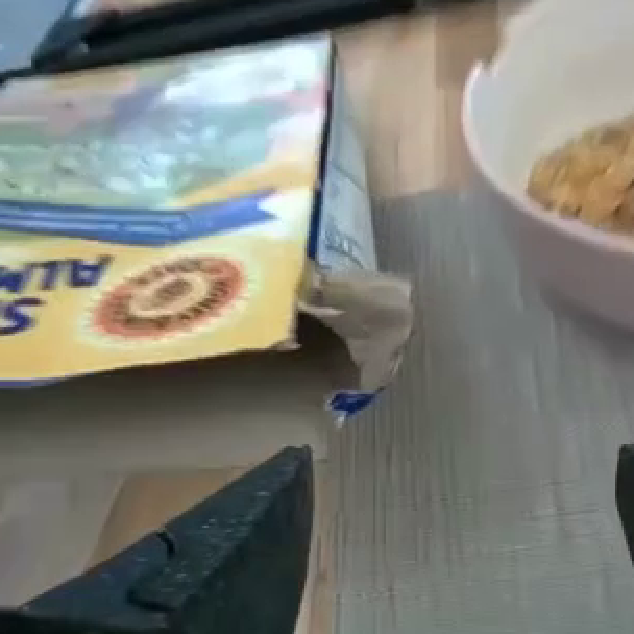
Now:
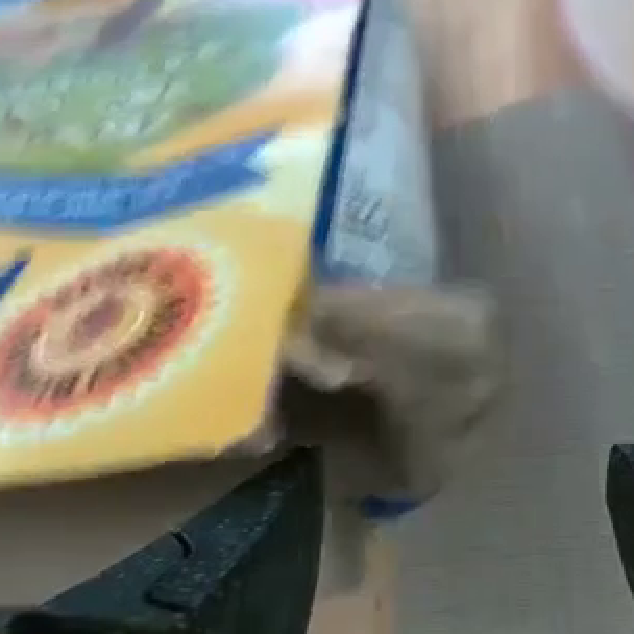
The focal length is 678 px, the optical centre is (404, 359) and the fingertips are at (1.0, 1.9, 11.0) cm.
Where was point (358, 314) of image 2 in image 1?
[338, 287]
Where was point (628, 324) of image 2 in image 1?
[507, 343]
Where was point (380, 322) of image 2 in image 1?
[351, 290]
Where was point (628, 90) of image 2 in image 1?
[508, 184]
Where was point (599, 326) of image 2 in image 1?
[486, 343]
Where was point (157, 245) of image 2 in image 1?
[203, 253]
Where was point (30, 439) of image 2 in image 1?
[144, 346]
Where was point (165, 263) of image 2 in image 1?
[213, 263]
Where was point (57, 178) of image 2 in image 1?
[116, 210]
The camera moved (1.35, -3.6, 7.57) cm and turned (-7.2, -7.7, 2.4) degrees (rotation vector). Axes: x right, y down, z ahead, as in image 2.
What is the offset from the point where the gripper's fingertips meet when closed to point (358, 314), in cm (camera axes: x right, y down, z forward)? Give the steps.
Same point in image 1: (338, 287)
Lens distortion: small
With the camera's turn undone = (338, 287) rotated by (7.2, 7.7, -2.4) degrees = (424, 201)
Parallax in y = 201 - 314 = -113 px
Pixels from centre = 201 - 359 = -158 px
Depth = (focal length * move down - pixels from centre * move ahead) / parallax = (678 * (-3.6) - (-158) * 7.57) / (-113) = (-2440.8 - (-1196.06)) / (-113) = -1244.74 / (-113) = 11.0 cm
Right of the camera = (x - centre x) * depth / focal length = (358 - 404) * 11.0 / 678 = -0.7 cm
Down from the camera = (y - centre y) * depth / focal length = (314 - 359) * 11.0 / 678 = -0.7 cm
From the fingertips = (right, down, depth) - fingertips = (-0.7, -0.7, 11.0) - (1.0, 1.9, 11.0) = (-1.7, -2.6, 0.0) cm
Would closing now pinch that exact spot? no
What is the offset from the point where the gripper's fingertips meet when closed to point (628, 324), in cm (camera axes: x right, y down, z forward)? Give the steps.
Same point in image 1: (507, 343)
Lens distortion: small
With the camera's turn undone = (507, 343) rotated by (7.2, 7.7, -2.4) degrees = (602, 249)
Parallax in y = 249 - 324 = -75 px
Pixels from centre = 249 - 359 = -110 px
Depth = (focal length * move down - pixels from centre * move ahead) / parallax = (678 * (-3.6) - (-110) * 7.57) / (-75) = (-2440.8 - (-832.7)) / (-75) = -1608.1 / (-75) = 21.4 cm
Right of the camera = (x - centre x) * depth / focal length = (628 - 404) * 21.4 / 678 = 7.1 cm
Down from the camera = (y - centre y) * depth / focal length = (324 - 359) * 21.4 / 678 = -1.1 cm
From the fingertips = (right, down, depth) - fingertips = (7.1, -1.1, 21.4) - (1.0, 1.9, 11.0) = (6.1, -3.0, 10.4) cm
Would closing now pinch that exact spot? no
